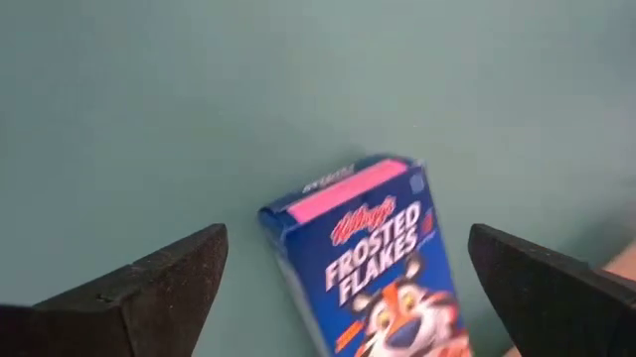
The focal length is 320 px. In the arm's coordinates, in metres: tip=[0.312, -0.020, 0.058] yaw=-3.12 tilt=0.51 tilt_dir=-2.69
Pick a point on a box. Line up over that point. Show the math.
Box: at (373, 259)
Spot straight below the gripper: (327, 225)
Error right in the image ≈ 0.022 m
Error up in the image ≈ -0.017 m
Image right, in the arm's axes = (cos(yaw), sin(yaw)) = (cos(-3.12), sin(-3.12)) = (-1.000, -0.022)
Image up, in the arm's axes = (-sin(yaw), cos(yaw)) = (0.022, -1.000)
Move = error right * image right + error up * image up = 0.022 * (-1.000, -0.022) + (-0.017) * (0.022, -1.000) = (-0.022, 0.017) m
New position = tip + move = (0.312, -0.020) + (-0.022, 0.017) = (0.290, -0.003) m
Distance to move = sqrt((-0.022)^2 + 0.017^2) = 0.028 m
Lined up before moving (within 0.02 m)? 0.028 >= 0.02, so no
